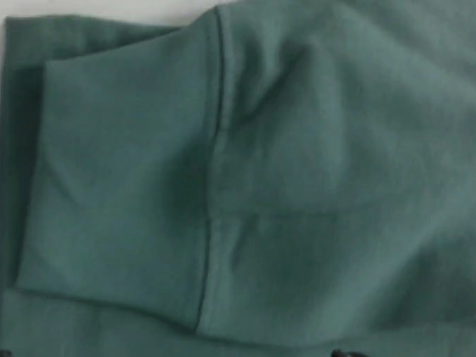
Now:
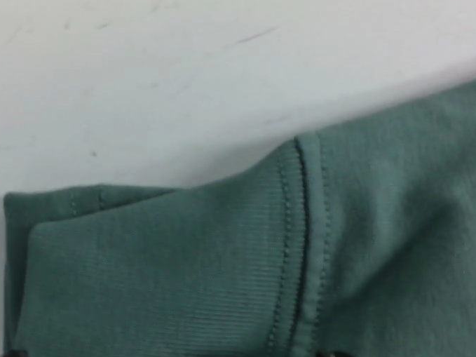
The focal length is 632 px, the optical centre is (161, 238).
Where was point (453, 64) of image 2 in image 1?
out of view
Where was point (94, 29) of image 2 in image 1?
out of view
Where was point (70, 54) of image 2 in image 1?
out of view
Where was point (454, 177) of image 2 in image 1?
[308, 33]
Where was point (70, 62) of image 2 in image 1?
out of view
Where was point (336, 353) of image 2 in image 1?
on the gripper
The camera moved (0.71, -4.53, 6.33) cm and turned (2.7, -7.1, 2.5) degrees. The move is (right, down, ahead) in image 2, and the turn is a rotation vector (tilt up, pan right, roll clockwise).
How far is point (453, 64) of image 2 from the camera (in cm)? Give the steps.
Same point in image 1: out of view, so can't triangulate
Estimated depth ≈ 13.8 cm
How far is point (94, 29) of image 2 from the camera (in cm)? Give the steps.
Same point in image 1: out of view, so can't triangulate
Estimated depth ≈ 14.9 cm
